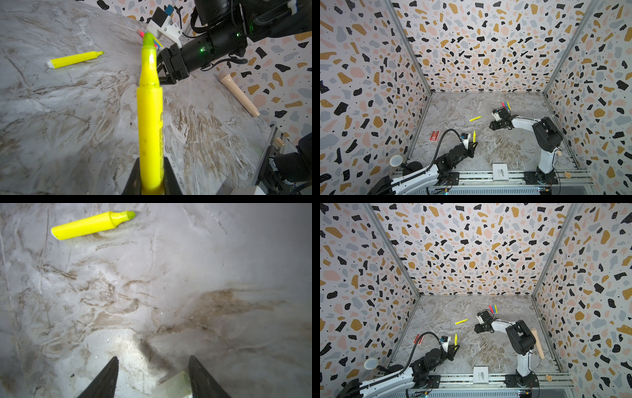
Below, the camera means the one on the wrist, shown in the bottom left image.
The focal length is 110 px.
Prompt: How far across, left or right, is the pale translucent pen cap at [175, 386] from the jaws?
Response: right 21 mm

